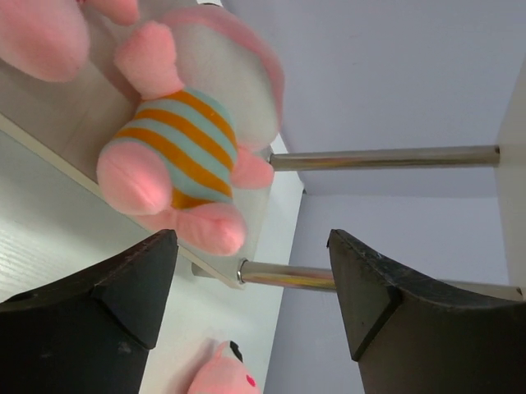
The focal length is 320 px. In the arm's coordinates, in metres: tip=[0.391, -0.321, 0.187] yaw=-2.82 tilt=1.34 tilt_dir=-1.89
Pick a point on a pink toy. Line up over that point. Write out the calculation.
Pink toy: at (44, 36)
Going straight down, the gripper lands at: (19, 228)
Offset right in the image ≈ -0.065 m (as if seen from straight overhead; perspective puts the point's pixel right of the landing spot)
Offset up in the image ≈ 0.072 m
Image right, in the arm's axes = (cos(yaw), sin(yaw)) = (cos(-2.82), sin(-2.82)) = (-0.949, -0.316)
Image up, in the arm's axes = (-sin(yaw), cos(yaw)) = (0.316, -0.949)
Move = offset right * image right + offset up * image up = -0.065 * (-0.949, -0.316) + 0.072 * (0.316, -0.949) = (0.084, -0.048) m
Target = tip + move = (0.391, -0.321) + (0.084, -0.048) = (0.475, -0.369) m
Distance to move = sqrt(0.084^2 + (-0.048)^2) = 0.097 m
Lined up before moving (within 0.02 m)? 0.097 >= 0.02, so no
